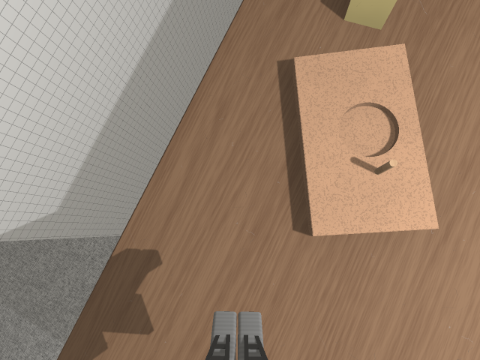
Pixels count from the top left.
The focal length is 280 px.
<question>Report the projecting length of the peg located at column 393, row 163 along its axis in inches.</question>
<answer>1</answer>
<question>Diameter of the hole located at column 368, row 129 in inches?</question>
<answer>2</answer>
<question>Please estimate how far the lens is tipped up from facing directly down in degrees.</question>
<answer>12</answer>
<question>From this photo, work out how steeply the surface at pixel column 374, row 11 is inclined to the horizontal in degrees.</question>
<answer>90</answer>
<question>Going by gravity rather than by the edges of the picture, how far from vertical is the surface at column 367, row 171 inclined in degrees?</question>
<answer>90</answer>
